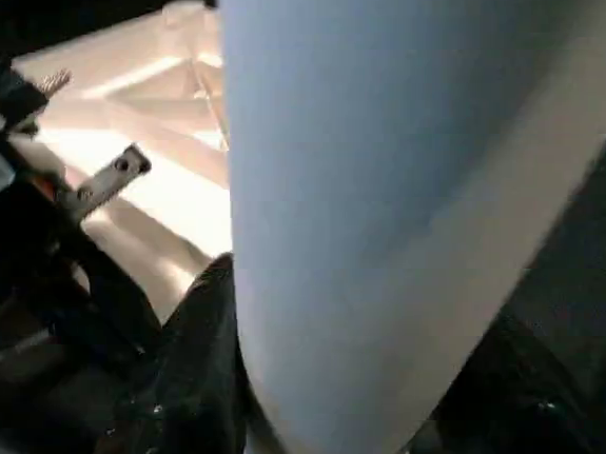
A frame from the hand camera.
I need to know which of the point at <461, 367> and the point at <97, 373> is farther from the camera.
The point at <97, 373>.

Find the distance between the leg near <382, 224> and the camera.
0.049 meters.

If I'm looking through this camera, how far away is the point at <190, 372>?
0.063 meters.

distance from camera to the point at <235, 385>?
0.071 meters.

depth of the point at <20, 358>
0.203 meters.

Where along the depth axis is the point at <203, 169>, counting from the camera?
0.301 meters.

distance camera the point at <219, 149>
0.318 meters.

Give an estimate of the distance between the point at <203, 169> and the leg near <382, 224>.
0.268 meters.

